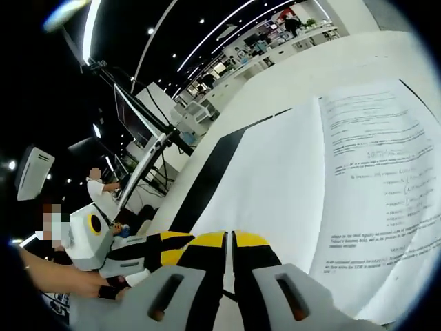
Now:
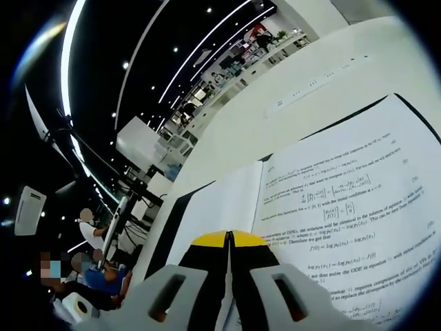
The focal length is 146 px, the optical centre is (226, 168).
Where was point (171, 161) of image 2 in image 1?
[185, 128]
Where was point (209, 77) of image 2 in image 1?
[232, 52]
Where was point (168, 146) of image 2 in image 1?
[184, 112]
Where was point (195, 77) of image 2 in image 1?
[216, 50]
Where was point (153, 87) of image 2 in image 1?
[174, 55]
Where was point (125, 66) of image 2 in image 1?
[149, 32]
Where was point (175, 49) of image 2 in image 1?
[201, 21]
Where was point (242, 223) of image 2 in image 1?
[315, 125]
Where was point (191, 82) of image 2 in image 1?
[212, 55]
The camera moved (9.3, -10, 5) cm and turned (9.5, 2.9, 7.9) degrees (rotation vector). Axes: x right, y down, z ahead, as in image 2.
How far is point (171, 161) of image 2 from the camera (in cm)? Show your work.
Same point in image 1: (185, 128)
Lens distortion: small
With the camera's turn undone = (185, 128) rotated by (-9.5, -2.9, -7.9) degrees = (175, 159)
Shift in x = 175 − 171 = 4 px, too small to triangulate
Depth ≈ 388.2 cm
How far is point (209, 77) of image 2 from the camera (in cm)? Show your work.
Same point in image 1: (232, 52)
Lens distortion: too large to triangulate
Depth ≈ 508.7 cm
